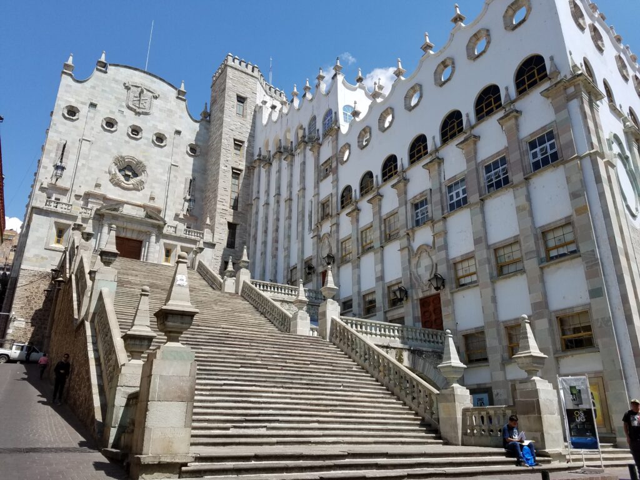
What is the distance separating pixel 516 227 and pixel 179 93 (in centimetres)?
3310

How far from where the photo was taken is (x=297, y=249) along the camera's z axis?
32156 millimetres

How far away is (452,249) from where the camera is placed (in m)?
20.8

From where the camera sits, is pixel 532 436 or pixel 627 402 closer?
pixel 532 436

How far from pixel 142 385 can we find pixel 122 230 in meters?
26.0

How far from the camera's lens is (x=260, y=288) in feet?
82.1

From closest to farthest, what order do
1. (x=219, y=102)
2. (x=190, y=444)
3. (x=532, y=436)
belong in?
(x=190, y=444) < (x=532, y=436) < (x=219, y=102)

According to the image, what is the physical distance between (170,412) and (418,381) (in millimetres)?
7930

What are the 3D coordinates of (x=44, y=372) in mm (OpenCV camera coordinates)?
(-12249, 5896, 20312)

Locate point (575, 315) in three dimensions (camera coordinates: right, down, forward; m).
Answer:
(8.66, 2.57, 15.52)

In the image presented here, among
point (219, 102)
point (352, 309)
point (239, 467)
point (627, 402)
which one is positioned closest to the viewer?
point (239, 467)

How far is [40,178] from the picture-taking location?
1243 inches

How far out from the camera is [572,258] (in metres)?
15.8

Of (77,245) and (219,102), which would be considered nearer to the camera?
(77,245)

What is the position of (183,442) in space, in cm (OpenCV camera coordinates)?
(-212, 315, 710)

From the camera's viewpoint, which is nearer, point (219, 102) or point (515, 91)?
point (515, 91)

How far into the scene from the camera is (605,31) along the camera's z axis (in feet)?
74.1

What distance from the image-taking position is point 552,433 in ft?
32.7

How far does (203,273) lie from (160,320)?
20486 millimetres

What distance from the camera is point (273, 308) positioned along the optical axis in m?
19.4

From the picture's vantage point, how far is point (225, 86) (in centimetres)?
4216

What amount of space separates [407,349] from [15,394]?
14.2m

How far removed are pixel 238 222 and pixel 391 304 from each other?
19.4m
